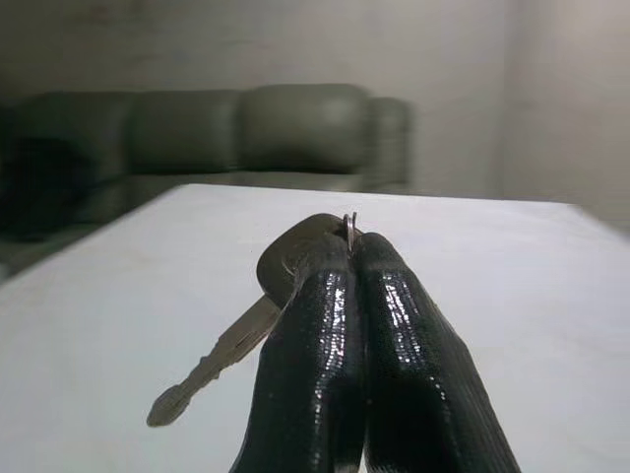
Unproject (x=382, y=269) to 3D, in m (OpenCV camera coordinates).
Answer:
(0.013, 0.007, 0.076)

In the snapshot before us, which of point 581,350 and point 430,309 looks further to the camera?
point 581,350

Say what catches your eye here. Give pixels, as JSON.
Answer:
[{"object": "keys", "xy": [251, 331]}]

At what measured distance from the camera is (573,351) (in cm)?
31.0

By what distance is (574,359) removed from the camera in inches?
11.85

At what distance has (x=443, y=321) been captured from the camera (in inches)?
2.68

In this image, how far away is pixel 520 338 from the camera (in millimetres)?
326

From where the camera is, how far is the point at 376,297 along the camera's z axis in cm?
7.0

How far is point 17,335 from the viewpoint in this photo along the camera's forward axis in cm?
33.5

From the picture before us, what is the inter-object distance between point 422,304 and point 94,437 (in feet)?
0.819

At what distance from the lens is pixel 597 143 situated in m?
0.892

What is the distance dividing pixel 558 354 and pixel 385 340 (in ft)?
1.022

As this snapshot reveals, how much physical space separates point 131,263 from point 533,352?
16.44 inches

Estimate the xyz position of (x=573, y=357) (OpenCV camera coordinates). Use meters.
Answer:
(0.199, 0.096, 0.303)

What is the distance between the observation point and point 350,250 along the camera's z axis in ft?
0.302

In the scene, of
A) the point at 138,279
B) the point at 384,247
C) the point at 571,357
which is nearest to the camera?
the point at 384,247

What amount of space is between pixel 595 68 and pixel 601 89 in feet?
0.215

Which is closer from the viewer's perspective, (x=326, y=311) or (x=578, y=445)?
(x=326, y=311)
